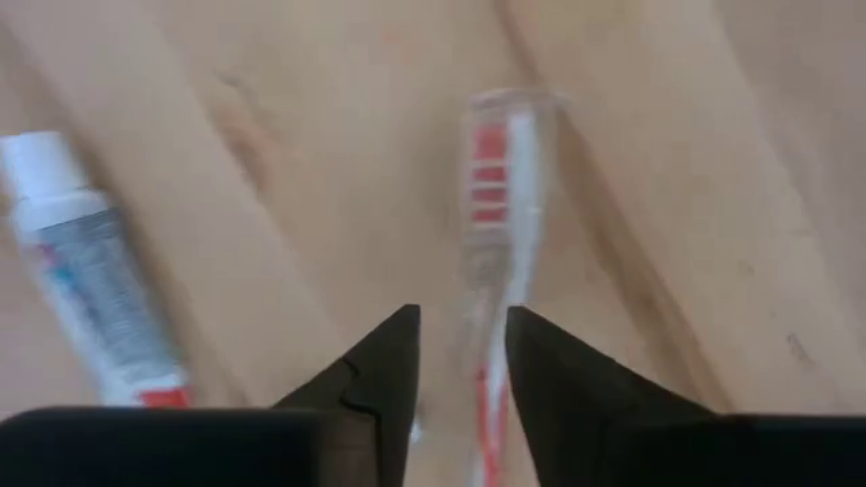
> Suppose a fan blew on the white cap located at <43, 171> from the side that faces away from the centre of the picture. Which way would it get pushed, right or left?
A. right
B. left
A
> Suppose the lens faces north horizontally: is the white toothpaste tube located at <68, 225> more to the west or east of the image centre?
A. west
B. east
A
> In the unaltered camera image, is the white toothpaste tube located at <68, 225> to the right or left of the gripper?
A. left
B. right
A
